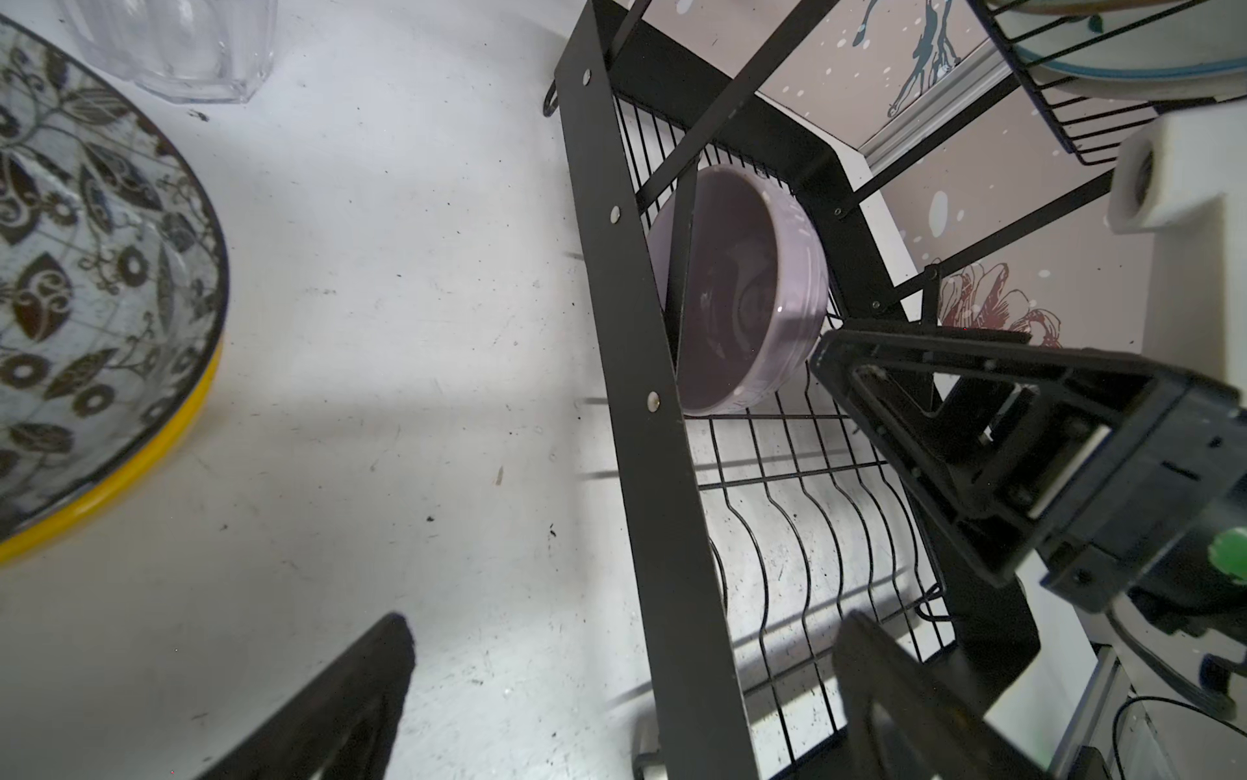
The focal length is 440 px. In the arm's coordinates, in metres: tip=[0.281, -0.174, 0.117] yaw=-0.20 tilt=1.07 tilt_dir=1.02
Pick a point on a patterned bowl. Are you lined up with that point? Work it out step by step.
Patterned bowl: pixel (114, 272)
Spot straight below the gripper: (469, 637)
Gap right in the image ≈ -0.123 m
Gap up in the image ≈ 0.081 m
Image right, in the arm's axes = (cos(yaw), sin(yaw)) = (cos(-0.20), sin(-0.20)) = (0.980, -0.199)
Image up, in the arm's axes = (-sin(yaw), cos(yaw)) = (0.199, 0.980)
Move = gap right * image right + gap up * image up = -0.123 * (0.980, -0.199) + 0.081 * (0.199, 0.980) = (-0.104, 0.104) m
New position = tip + move = (0.281, -0.174) + (-0.104, 0.104) = (0.177, -0.070) m
Length of the move = sqrt((-0.104)^2 + 0.104^2) = 0.147 m
Lined up (within 0.02 m)? 0.147 >= 0.02, so no
